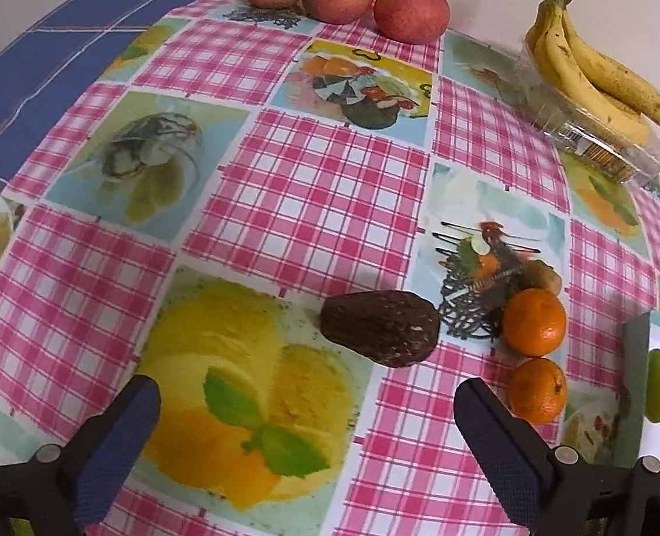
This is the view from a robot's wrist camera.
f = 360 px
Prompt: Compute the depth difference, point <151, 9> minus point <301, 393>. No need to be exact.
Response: Around 143 mm

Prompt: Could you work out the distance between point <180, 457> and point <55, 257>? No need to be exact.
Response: Around 142 mm

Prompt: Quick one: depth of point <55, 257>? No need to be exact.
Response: Around 171 mm

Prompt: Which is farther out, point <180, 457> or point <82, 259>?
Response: Point <82, 259>

